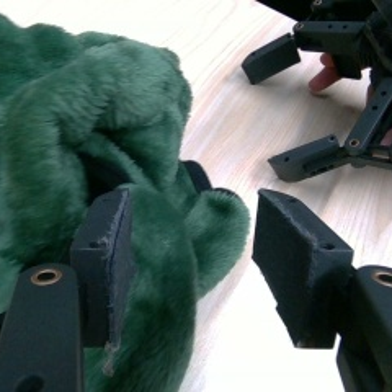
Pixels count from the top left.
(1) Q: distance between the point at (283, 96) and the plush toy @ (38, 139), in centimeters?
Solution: 22.0
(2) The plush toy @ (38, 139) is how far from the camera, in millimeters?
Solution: 119
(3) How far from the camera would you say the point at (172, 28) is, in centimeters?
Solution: 30.7
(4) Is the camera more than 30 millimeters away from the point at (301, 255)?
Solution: yes
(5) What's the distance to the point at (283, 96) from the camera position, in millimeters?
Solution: 291
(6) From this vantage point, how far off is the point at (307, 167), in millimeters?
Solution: 216
